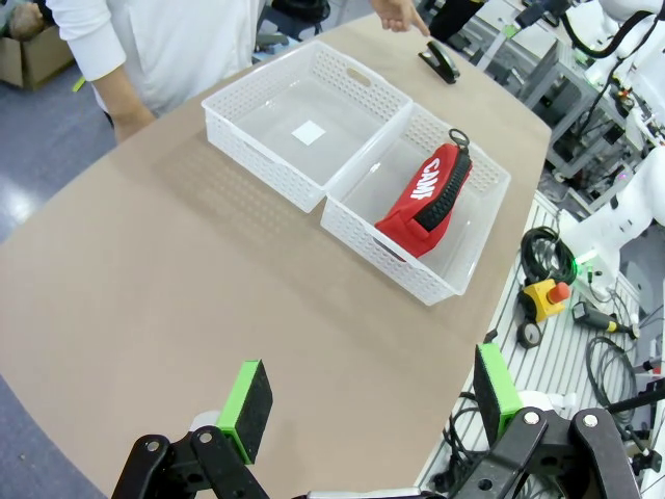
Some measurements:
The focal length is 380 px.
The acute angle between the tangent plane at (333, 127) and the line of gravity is 90°.
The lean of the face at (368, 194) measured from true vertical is 90°.
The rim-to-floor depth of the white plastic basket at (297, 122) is 0.073 m.
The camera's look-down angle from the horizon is 57°.
